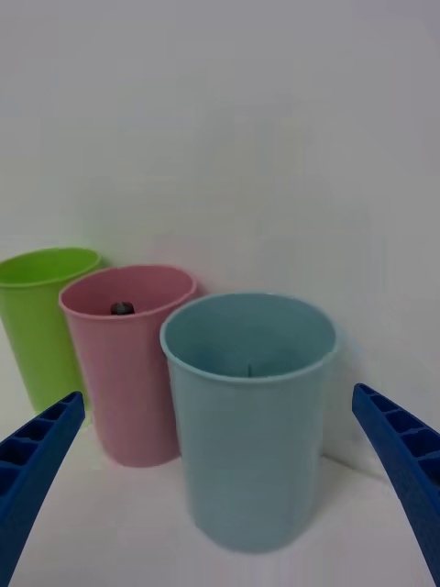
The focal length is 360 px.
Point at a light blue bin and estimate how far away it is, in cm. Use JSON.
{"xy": [247, 394], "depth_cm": 26.8}
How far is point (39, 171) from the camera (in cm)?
59.3
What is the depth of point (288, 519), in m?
0.348
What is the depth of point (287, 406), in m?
0.281
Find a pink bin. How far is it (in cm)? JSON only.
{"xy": [126, 371], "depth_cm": 38.6}
